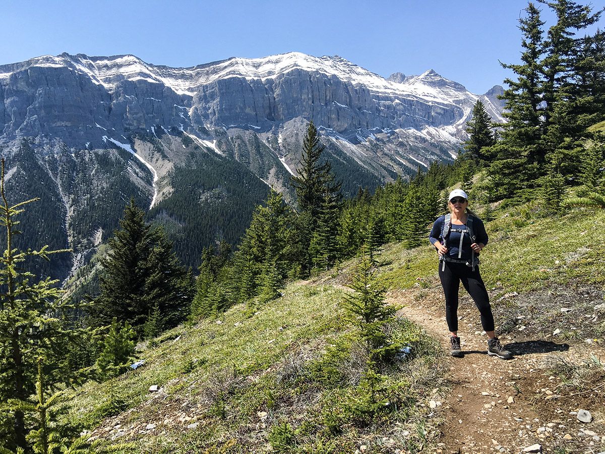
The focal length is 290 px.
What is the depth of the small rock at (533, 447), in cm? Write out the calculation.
Edges: (523, 449), (541, 448)
True size: about 22.3 cm
Size in pixels = sqrt((541 - 523)^2 + (449 - 448)^2) = 18 px
Depth = focal length * true size / size in pixels = 290 * 22.3 / 18 = 359.3 cm
